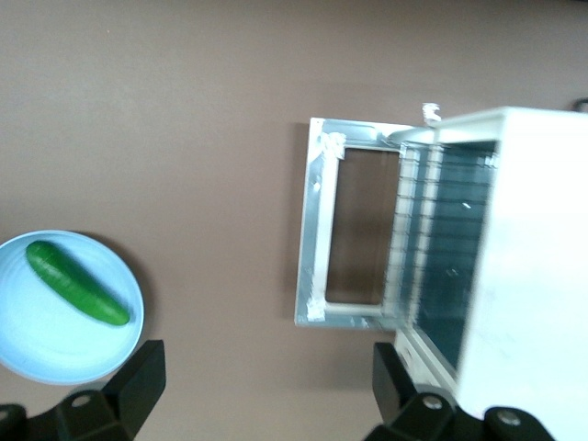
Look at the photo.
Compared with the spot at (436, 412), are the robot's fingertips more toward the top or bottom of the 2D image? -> top
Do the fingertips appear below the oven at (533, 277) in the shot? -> yes
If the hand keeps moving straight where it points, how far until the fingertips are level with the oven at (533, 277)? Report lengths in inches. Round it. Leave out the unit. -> 7
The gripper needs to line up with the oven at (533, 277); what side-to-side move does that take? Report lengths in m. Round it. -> right by 0.24
